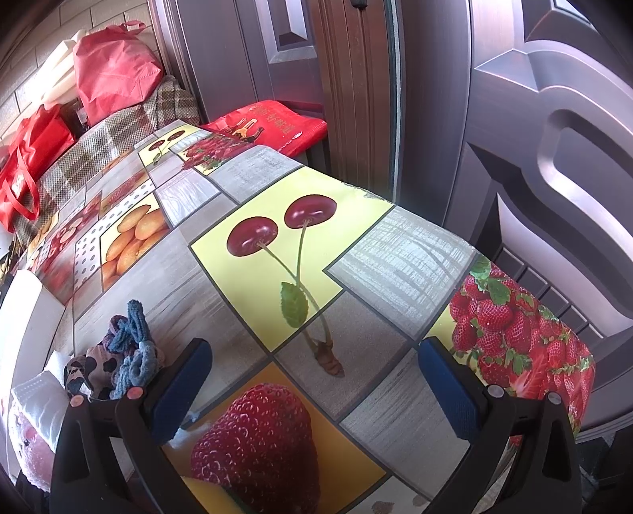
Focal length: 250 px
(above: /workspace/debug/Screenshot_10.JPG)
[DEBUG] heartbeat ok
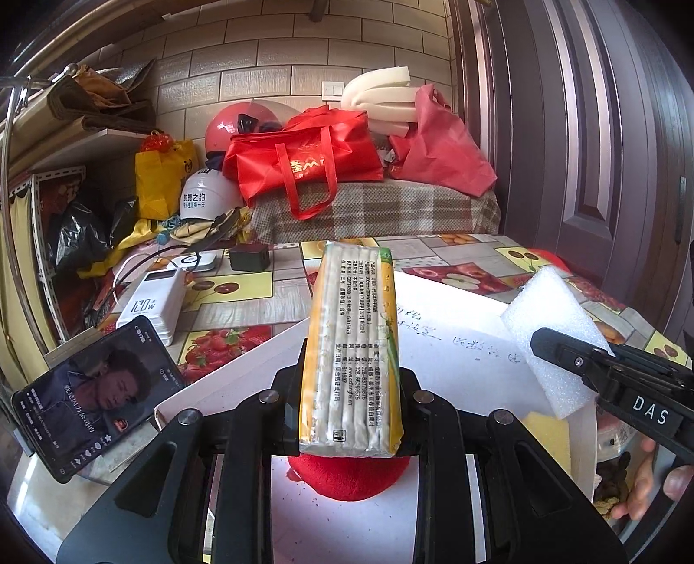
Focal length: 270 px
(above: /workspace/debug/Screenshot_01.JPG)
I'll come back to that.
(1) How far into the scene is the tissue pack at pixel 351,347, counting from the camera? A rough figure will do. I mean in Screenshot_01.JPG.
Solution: Its depth is about 0.08 m.
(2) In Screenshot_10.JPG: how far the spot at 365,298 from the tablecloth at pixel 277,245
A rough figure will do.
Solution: Around 0.07 m.
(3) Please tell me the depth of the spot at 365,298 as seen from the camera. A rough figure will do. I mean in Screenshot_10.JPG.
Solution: I'd estimate 0.13 m.
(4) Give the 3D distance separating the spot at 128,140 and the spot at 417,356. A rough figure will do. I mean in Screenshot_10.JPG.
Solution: Approximately 0.78 m.
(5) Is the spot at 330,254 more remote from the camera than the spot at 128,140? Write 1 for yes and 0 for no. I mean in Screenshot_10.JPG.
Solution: 0
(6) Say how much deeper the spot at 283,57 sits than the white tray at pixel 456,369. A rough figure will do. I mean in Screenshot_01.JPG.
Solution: I'd say 0.49 m.
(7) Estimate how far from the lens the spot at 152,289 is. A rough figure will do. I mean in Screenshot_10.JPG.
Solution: 0.16 m or so.
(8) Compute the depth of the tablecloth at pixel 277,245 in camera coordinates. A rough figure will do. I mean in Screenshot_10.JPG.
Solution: It's 0.16 m away.
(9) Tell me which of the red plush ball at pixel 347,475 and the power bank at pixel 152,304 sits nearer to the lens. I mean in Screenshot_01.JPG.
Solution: The red plush ball is nearer the lens.
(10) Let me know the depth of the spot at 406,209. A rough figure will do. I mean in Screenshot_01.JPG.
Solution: Roughly 0.70 m from the viewpoint.
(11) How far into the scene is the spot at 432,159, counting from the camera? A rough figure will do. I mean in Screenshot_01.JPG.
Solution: The camera is 0.65 m from the spot at 432,159.
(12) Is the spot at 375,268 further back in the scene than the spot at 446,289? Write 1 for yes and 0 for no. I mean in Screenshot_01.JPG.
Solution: 0
